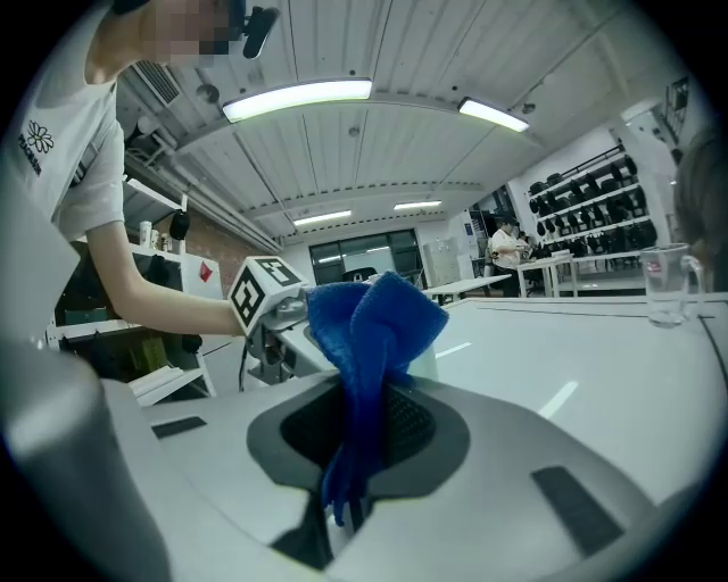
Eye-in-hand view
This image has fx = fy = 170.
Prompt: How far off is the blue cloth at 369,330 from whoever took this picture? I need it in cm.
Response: approx. 9 centimeters

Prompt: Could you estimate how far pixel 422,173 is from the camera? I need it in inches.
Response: approx. 116 inches

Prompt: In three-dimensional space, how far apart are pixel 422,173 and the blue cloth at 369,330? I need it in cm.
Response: approx. 382 centimeters

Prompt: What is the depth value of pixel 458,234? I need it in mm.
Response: approx. 4744 millimeters

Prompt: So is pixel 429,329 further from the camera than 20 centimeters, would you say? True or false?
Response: false

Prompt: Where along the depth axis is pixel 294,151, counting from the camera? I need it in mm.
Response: approx. 1841 millimeters

